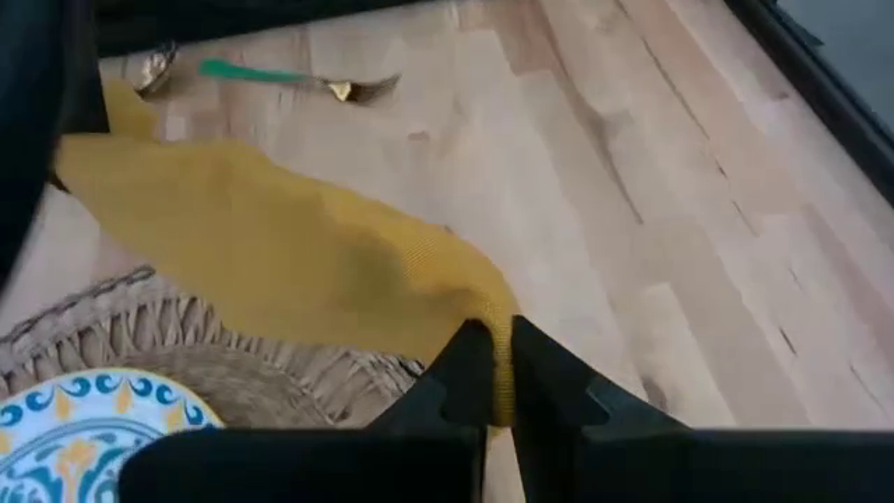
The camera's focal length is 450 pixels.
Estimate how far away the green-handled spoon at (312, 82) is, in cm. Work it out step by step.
Actual size ≈ 18.3 cm
Edge pixels: (199, 73), (389, 89)
Size in pixels = sqrt((389 - 199)^2 + (89 - 73)^2) = 191 px
Depth = focal length * actual size / size in pixels = 450 * 18.3 / 191 = 43.1 cm
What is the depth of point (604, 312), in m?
0.30
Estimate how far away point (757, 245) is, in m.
0.32
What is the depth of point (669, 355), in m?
0.28
